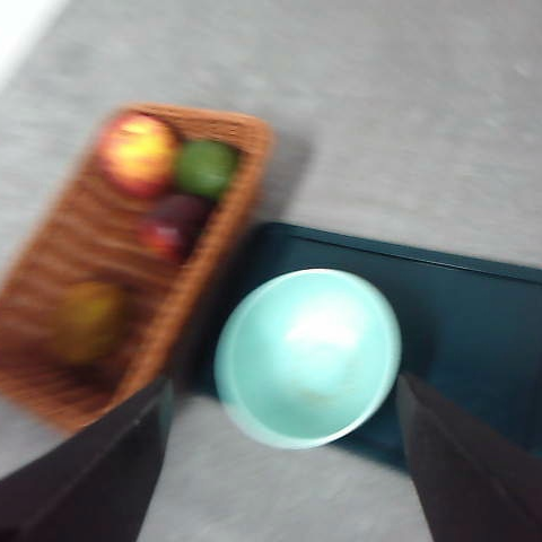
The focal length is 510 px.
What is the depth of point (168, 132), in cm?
47.5
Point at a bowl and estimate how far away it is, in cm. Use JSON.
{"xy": [308, 357], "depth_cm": 39.7}
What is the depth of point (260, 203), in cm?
48.3
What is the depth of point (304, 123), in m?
0.509
